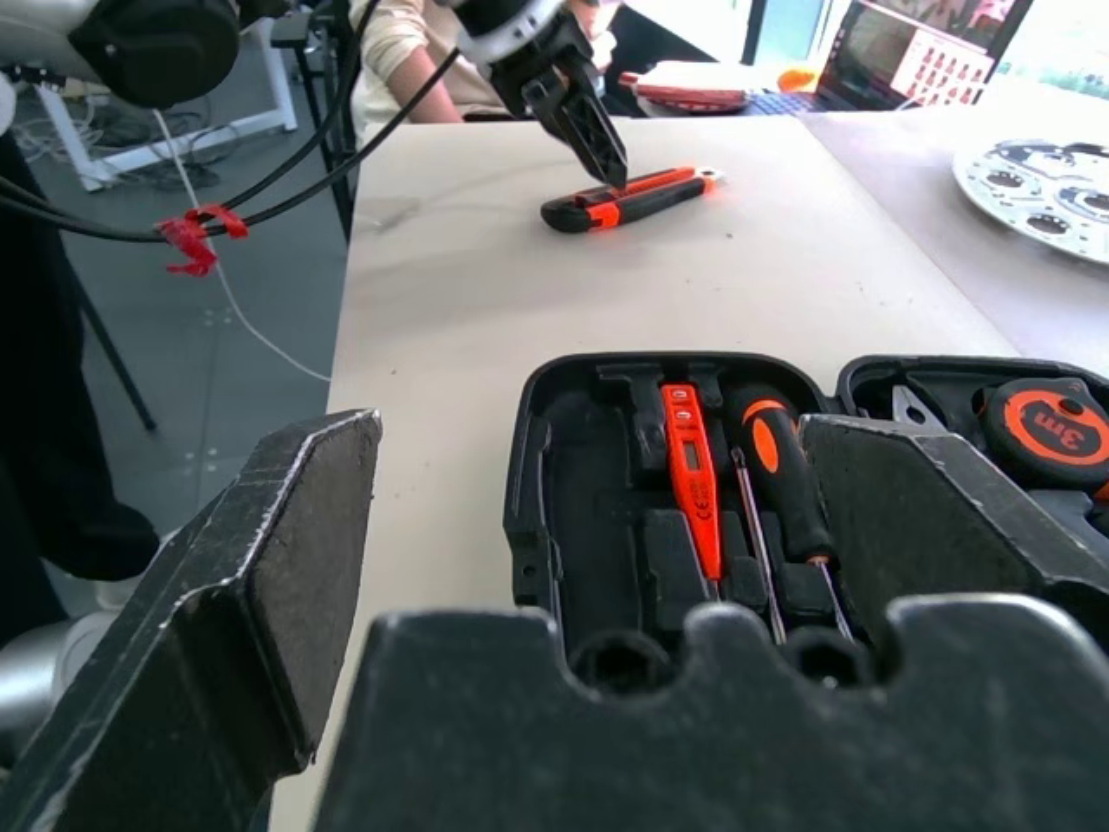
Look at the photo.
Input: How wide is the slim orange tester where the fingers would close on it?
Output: 18 mm
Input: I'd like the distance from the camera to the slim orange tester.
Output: 281 mm
